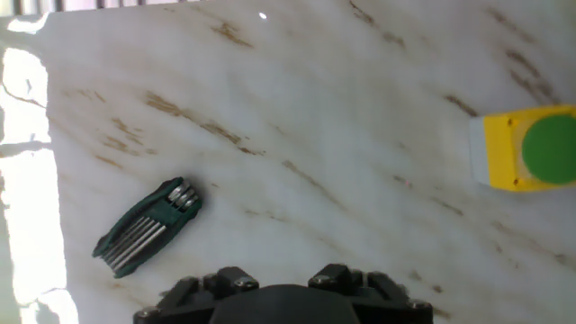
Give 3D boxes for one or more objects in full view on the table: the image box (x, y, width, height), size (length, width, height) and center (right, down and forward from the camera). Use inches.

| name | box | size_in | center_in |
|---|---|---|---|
| green hex key set | [93, 177, 109, 101] | [4.3, 1.9, 0.8] | [-5.3, 2.4, 15.8] |

